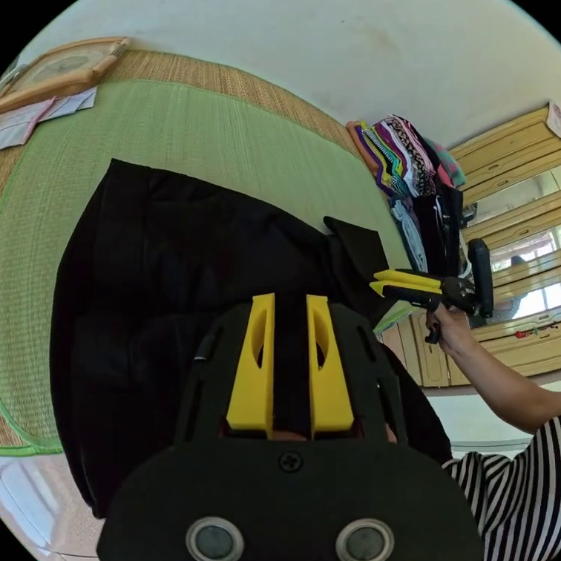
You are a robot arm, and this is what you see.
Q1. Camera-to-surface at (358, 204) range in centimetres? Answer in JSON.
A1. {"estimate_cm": 76.6}

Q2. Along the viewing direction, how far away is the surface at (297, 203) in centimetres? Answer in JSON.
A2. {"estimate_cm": 53.3}

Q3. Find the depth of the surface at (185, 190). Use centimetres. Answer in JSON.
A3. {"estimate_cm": 33.3}

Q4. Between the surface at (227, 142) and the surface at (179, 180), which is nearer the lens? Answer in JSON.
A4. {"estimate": "surface at (179, 180)"}

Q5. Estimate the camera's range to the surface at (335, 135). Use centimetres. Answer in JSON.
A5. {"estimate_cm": 92.9}

